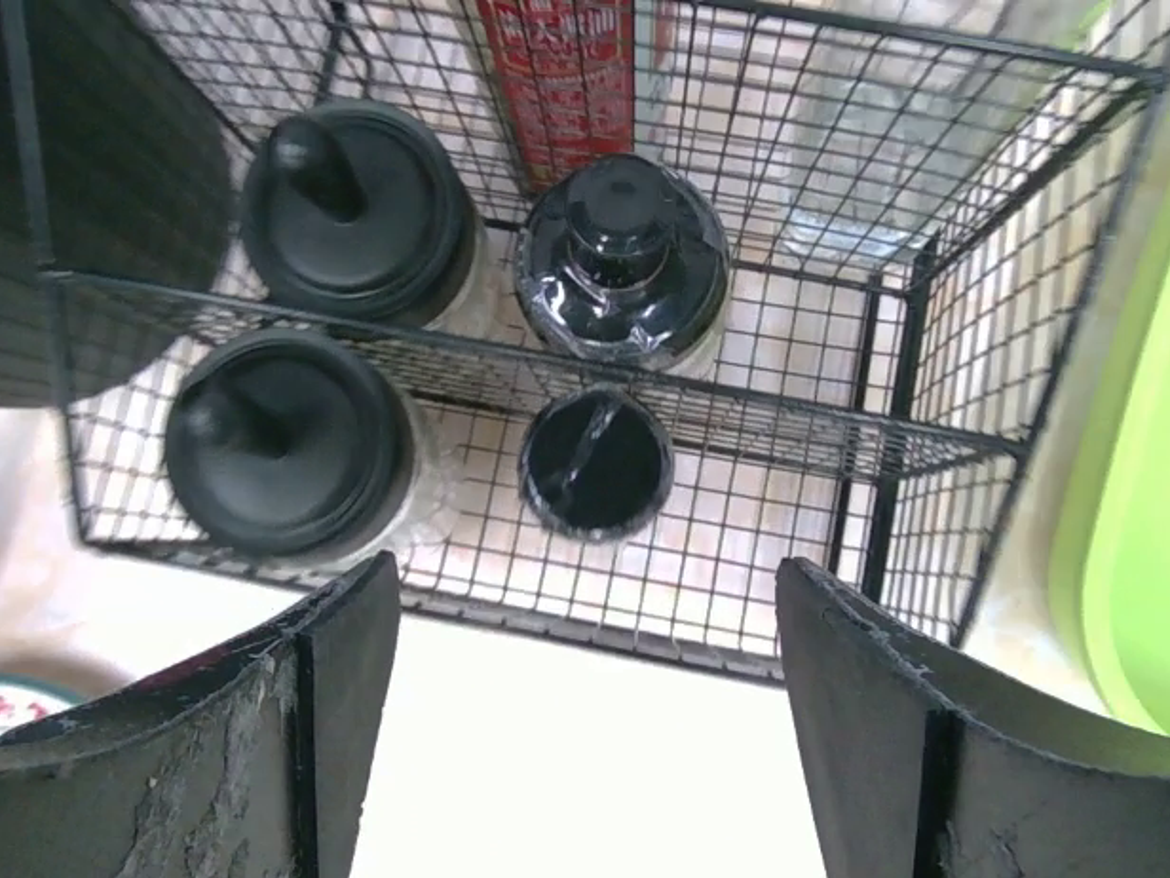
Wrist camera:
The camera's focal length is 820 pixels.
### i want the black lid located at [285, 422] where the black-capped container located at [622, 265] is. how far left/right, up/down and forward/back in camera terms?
Right by 3.4 inches, then up by 1.4 inches, then back by 0.7 inches

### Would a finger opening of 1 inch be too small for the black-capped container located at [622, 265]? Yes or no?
Yes

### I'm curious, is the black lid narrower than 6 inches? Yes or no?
Yes

